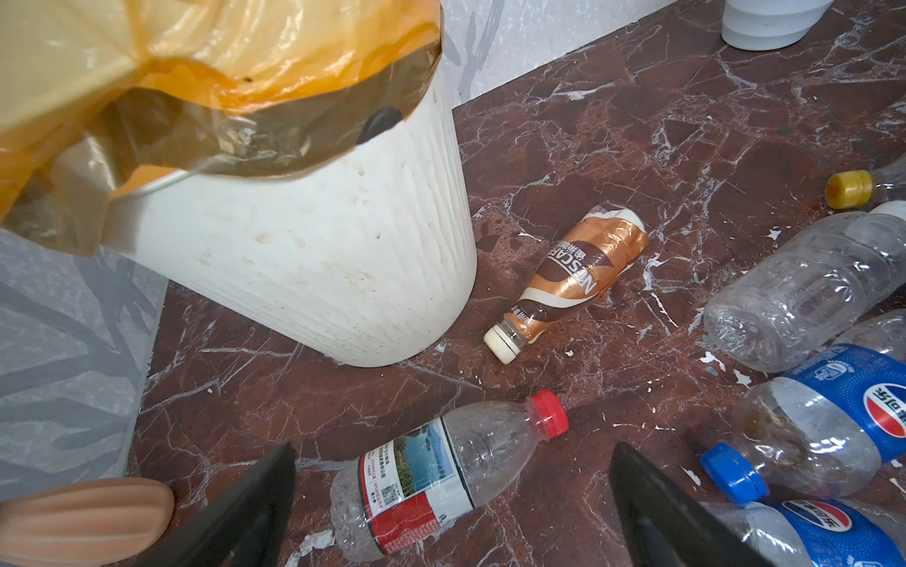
Prompt: If you were moving the terracotta vase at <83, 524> instead, would you move it right or left, as the camera sees it, to put it dead centre?
A. left B. right
Response: B.

Prompt: Sweeping the red-capped bottle at <441, 469> away from the terracotta vase means moving it which way in the image, right or left?
A. left B. right
Response: B.

